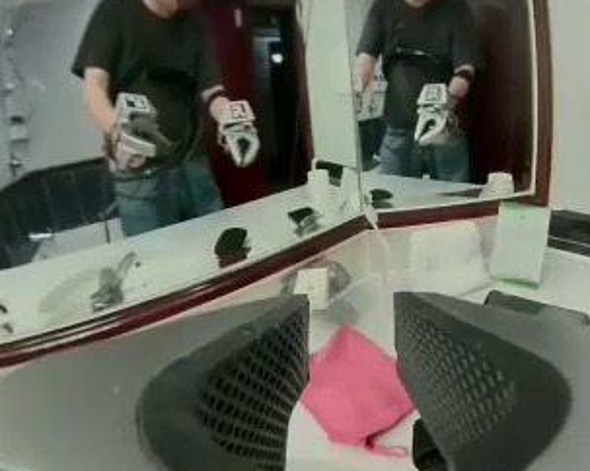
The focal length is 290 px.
Which is closest to the camera between point <343, 347> and point <359, 238>? -> point <343, 347>
Which is closest to the camera between point <222, 366> and the pink cloth near <359, 386>? -> point <222, 366>
Which is closest to the camera between point <355, 380> and point <308, 37>? -> point <355, 380>
Which is closest to the camera between point <318, 351> and point <388, 222>? -> point <318, 351>
If you measured straight from the pink cloth near <359, 386> to point <308, 37> with a ruler, what would you get (inches)? Leave out the unit. -> 42.1
